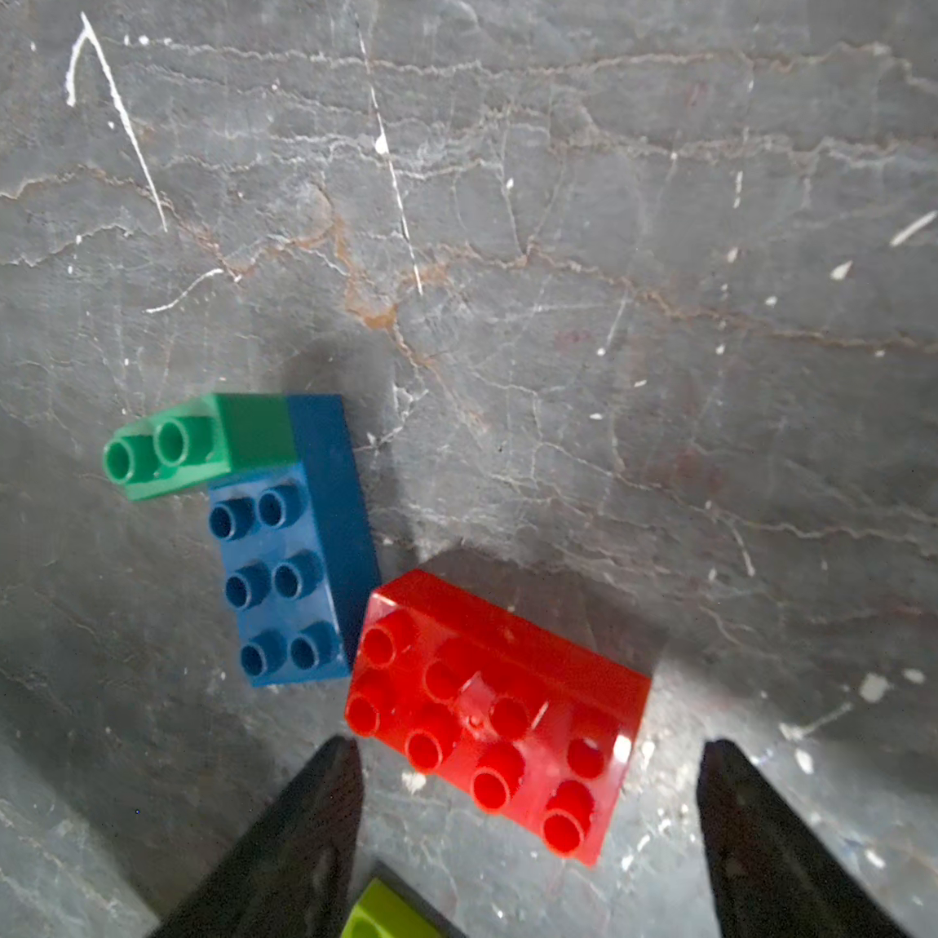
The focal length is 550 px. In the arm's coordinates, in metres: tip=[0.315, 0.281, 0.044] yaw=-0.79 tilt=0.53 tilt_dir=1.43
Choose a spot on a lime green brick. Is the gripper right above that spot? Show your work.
Lime green brick: at (219, 436)
Going straight down, the gripper lands at: (564, 724)
Error right in the picture ≈ -0.067 m
Error up in the picture ≈ 0.053 m
Picture right, in the arm's axes = (cos(yaw), sin(yaw)) = (cos(-0.79), sin(-0.79)) = (0.704, -0.710)
Picture up, in the arm's axes = (-sin(yaw), cos(yaw)) = (0.710, 0.704)
Move = error right × picture right + error up × picture up = -0.067 × (0.704, -0.710) + 0.053 × (0.710, 0.704) = (-0.010, 0.085) m
Goal = tip + move = (0.315, 0.281) + (-0.010, 0.085) = (0.305, 0.366) m
Length of the move = √((-0.010)² + 0.085²) = 0.086 m
Lined up (within 0.02 m)? 0.086 ≥ 0.02, so no
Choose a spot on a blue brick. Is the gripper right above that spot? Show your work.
Blue brick: at (285, 518)
Going straight down, the gripper lands at: (564, 724)
Error right in the picture ≈ -0.065 m
Error up in the picture ≈ 0.035 m
Picture right, in the arm's axes = (cos(yaw), sin(yaw)) = (cos(-0.79), sin(-0.79)) = (0.704, -0.710)
Picture up, in the arm's axes = (-sin(yaw), cos(yaw)) = (0.710, 0.704)
Move = error right × picture right + error up × picture up = -0.065 × (0.704, -0.710) + 0.035 × (0.710, 0.704) = (-0.021, 0.071) m
Goal = tip + move = (0.315, 0.281) + (-0.021, 0.071) = (0.294, 0.352) m
Length of the move = √((-0.021)² + 0.071²) = 0.074 m
Lined up (within 0.02 m)? 0.074 ≥ 0.02, so no
